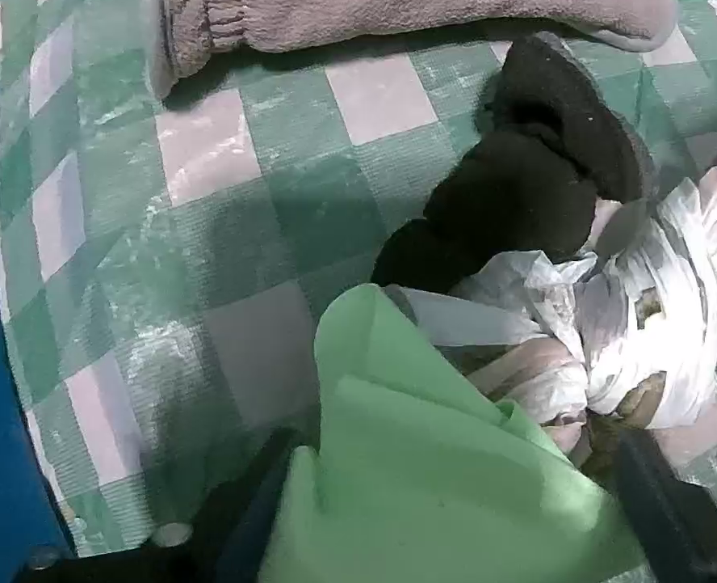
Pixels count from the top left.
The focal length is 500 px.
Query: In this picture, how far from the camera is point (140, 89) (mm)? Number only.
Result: 150
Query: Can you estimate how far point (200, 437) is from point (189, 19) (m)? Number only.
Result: 0.113
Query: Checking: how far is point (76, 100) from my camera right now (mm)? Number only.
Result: 150
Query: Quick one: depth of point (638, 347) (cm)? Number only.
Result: 10.0
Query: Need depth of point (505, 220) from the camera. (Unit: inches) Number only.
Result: 4.5
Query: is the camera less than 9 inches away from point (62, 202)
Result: Yes
